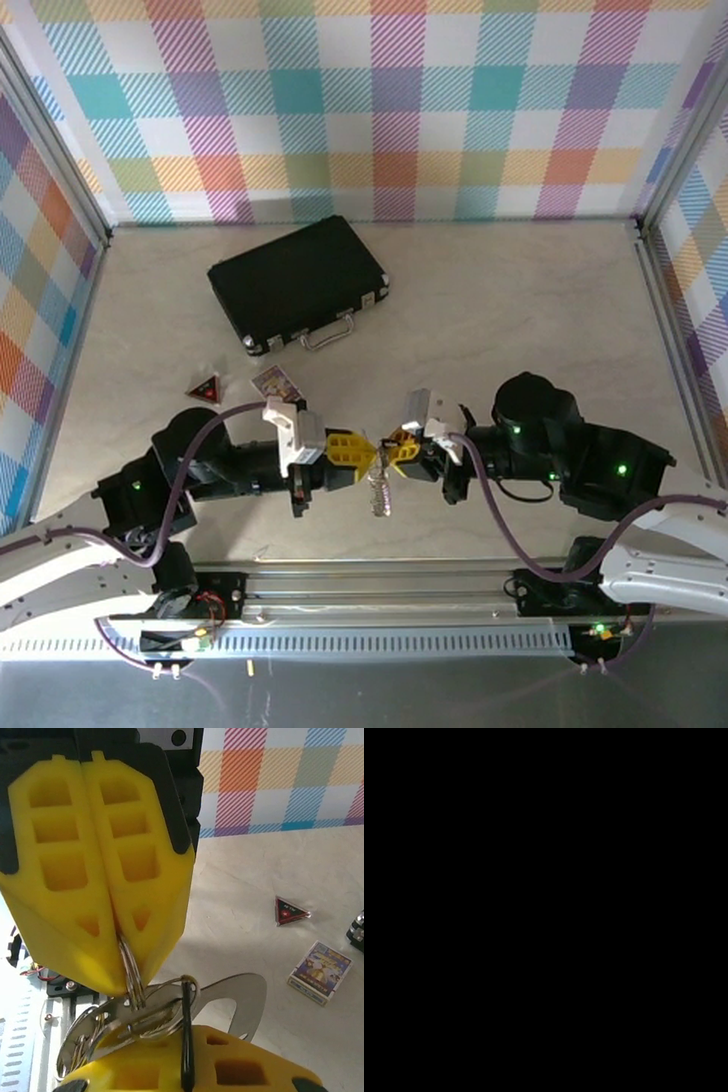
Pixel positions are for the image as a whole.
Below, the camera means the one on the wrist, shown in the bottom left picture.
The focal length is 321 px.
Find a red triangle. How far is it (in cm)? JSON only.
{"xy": [290, 911], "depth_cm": 54.7}
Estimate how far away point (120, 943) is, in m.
0.075
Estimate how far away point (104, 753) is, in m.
0.093
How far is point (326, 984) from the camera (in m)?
0.436
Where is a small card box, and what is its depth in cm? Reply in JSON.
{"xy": [321, 961], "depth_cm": 46.2}
